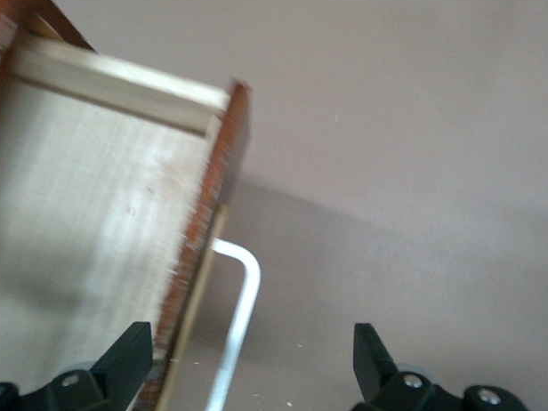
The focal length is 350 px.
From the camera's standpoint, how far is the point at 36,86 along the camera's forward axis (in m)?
0.222

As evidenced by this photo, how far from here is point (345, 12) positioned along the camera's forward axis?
392 millimetres

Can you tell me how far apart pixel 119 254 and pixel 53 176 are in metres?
0.067

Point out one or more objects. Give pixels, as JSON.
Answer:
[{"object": "handle", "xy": [237, 331]}]

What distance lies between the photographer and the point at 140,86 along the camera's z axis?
0.198m

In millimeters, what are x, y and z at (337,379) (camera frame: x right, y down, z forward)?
(61, 167, 326)

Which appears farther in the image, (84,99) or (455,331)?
(455,331)

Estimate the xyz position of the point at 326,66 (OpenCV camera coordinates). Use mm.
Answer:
(57, -153, 381)

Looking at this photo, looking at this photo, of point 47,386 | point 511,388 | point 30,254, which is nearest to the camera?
point 47,386

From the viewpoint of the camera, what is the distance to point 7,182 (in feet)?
0.712

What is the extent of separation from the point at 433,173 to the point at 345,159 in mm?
94

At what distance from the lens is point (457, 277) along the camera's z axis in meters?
0.343

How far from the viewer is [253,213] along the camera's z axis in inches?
13.89

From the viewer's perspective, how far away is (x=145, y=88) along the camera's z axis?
19.9 centimetres

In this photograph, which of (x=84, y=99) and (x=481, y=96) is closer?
(x=84, y=99)

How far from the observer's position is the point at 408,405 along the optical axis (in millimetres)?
93

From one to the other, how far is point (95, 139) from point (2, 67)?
0.242 feet

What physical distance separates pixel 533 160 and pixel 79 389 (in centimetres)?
43.8
